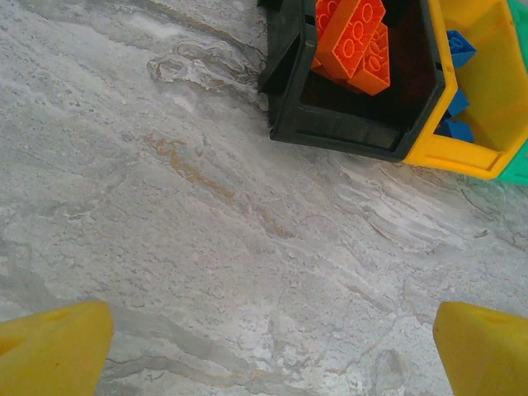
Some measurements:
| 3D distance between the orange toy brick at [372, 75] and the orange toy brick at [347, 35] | 3.7 cm |
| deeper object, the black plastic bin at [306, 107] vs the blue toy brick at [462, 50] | the blue toy brick |
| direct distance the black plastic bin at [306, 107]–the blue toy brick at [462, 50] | 19.9 cm |
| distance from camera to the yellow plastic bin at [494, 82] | 31.6 cm |
